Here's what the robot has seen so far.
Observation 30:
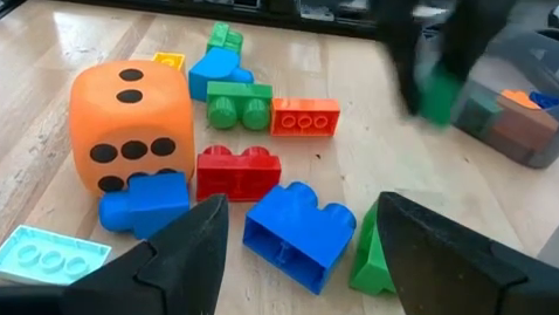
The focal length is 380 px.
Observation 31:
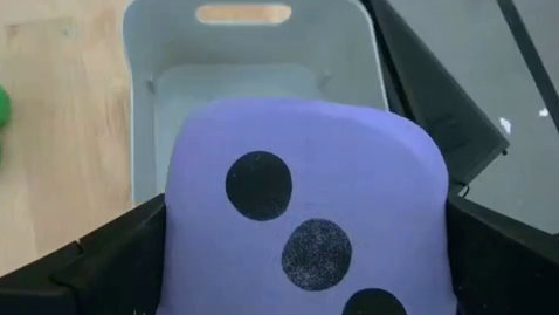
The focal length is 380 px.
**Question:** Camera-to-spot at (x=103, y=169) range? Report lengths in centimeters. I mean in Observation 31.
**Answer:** The spot at (x=103, y=169) sits about 24.8 cm away.

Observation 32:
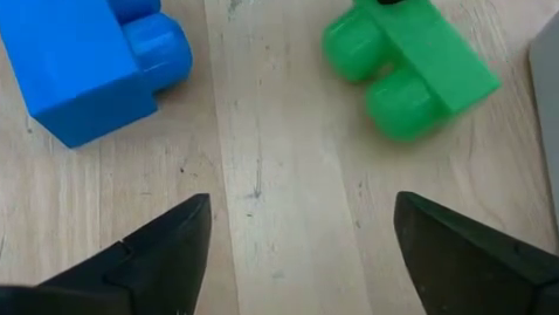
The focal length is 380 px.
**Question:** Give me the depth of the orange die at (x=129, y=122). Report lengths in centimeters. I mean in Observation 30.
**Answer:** The depth is 23.6 cm.

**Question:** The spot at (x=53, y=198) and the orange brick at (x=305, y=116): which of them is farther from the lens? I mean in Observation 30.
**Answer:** I'd go with the orange brick at (x=305, y=116).

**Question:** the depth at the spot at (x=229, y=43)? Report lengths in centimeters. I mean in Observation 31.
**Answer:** Looks like 25.4 cm.

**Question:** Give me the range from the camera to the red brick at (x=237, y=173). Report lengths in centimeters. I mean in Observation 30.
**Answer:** It's about 28.5 cm away.

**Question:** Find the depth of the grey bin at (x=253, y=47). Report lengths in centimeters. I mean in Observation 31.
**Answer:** Looks like 26.1 cm.

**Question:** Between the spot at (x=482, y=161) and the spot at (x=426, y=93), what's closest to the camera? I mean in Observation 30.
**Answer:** Looks like the spot at (x=426, y=93).

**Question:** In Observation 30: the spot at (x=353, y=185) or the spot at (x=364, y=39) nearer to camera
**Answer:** The spot at (x=353, y=185) is closer.

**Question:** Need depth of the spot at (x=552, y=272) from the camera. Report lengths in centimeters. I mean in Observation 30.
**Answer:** That's 6.4 cm.

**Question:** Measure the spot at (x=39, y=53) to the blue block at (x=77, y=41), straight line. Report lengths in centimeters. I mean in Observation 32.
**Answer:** About 1.3 cm.

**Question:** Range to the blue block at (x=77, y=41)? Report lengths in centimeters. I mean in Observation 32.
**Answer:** It's roughly 12.8 cm from the lens.

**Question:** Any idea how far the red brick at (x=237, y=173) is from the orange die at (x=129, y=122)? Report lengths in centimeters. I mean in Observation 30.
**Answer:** Approximately 8.8 cm.

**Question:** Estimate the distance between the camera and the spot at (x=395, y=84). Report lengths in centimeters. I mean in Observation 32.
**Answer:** Depth: 13.9 cm.

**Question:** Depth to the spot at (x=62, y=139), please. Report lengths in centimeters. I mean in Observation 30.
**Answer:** 32.2 cm.

